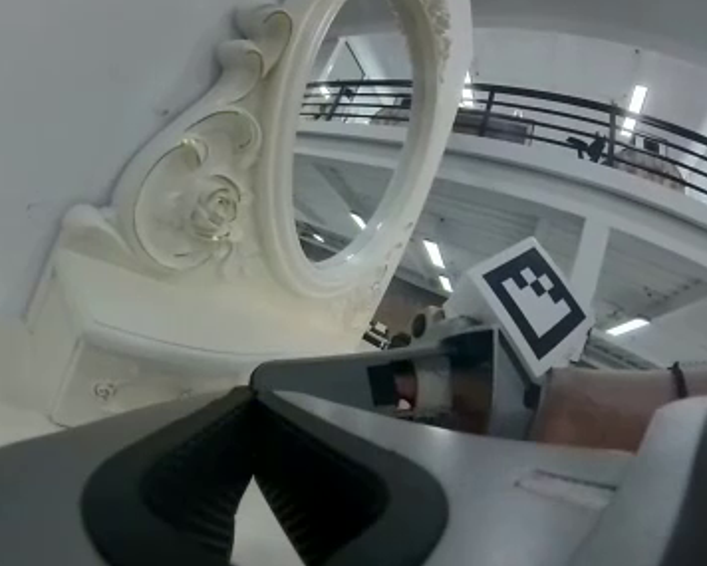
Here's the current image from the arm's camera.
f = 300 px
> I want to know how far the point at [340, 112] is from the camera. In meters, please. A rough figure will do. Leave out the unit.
3.86
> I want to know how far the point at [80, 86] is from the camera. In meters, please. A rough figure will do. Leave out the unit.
0.15
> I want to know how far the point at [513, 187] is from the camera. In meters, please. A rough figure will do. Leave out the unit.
2.74
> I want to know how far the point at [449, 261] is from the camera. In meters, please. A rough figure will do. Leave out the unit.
5.22
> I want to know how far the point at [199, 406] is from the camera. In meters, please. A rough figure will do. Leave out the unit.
0.09
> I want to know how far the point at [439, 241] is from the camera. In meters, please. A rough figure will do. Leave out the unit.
4.86
